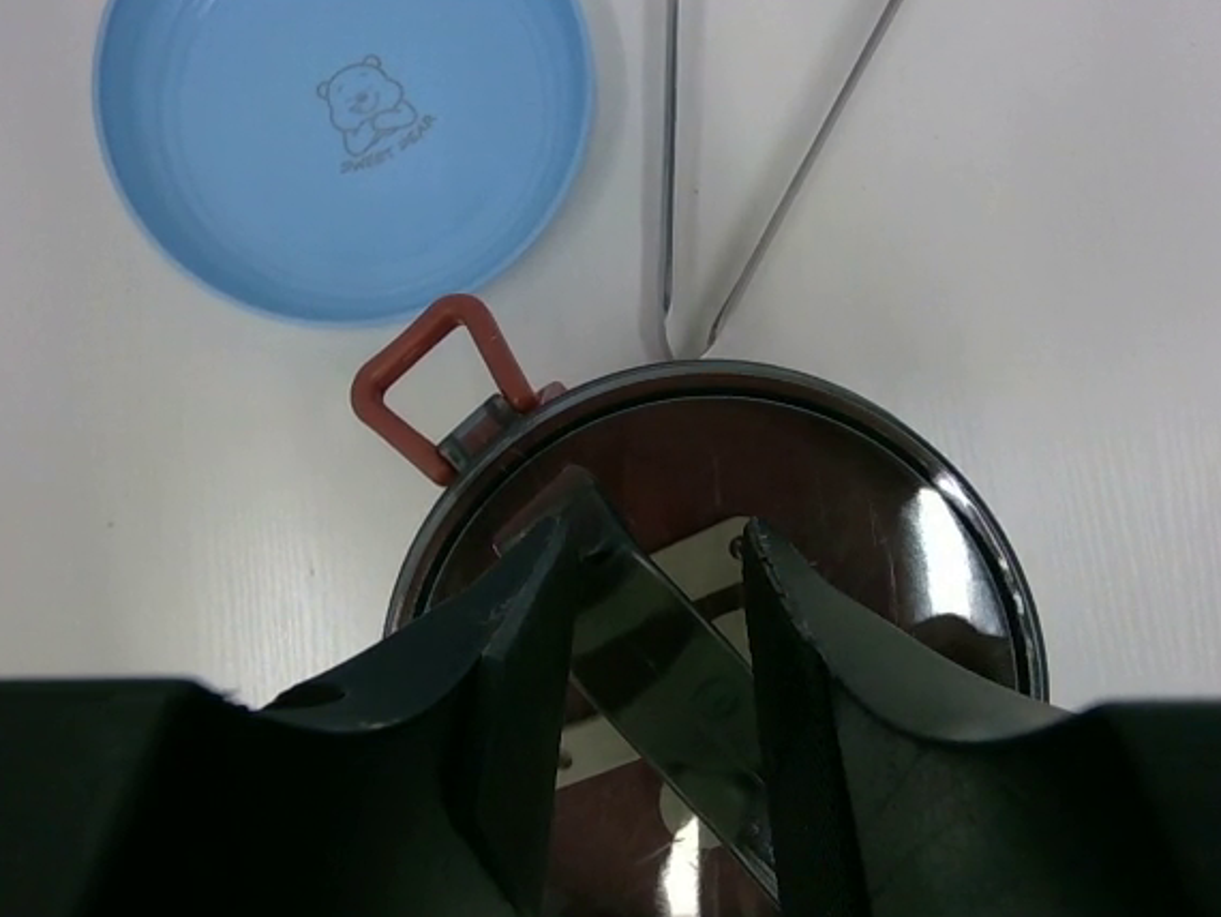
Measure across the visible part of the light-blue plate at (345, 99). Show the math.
Physical size ~ 19.7 cm
Opposite edges: (97, 119), (590, 119)
Size in the image = 590 - 97 = 493 px
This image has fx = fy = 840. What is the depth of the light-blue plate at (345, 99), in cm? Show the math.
Distance = focal length * physical size / size in the image = 840 * 19.7 / 493 = 33.6 cm
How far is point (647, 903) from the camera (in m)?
0.18
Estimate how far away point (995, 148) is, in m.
0.36
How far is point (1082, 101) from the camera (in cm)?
36.6
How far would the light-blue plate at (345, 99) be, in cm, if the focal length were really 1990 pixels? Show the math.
Distance = focal length * physical size / size in the image = 1990 * 19.7 / 493 = 79.5 cm
